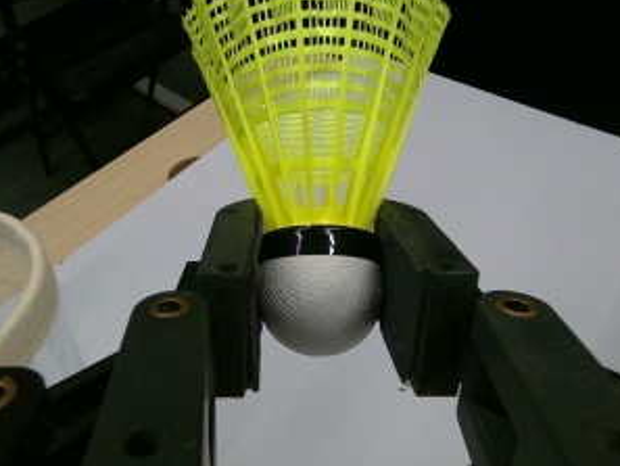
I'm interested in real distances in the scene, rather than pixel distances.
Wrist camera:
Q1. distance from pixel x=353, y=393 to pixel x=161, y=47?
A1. Roughly 40.3 inches.

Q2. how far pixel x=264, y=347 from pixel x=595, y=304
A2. Roughly 8.9 inches.

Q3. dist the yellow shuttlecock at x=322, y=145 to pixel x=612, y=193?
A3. Roughly 15.0 inches.

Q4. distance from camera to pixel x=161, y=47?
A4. Roughly 41.8 inches.

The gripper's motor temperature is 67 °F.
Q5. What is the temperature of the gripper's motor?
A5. The gripper's motor is at 67 °F.

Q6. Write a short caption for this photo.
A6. Gripper holding a yellow shuttlecock

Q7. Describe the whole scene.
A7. A dark gripper holds a shuttlecock by its rounded white base, with the bright yellow mesh skirt pointing up. Below is a pale surface with a light wooden strip along one side, and part of a round, pale-rimmed object shows at the left edge. The background is dark.

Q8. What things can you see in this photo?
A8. I can see a shuttlecock, a dark two-jaw gripper, a pale tabletop, a strip of light wood and part of a round, pale-rimmed object.

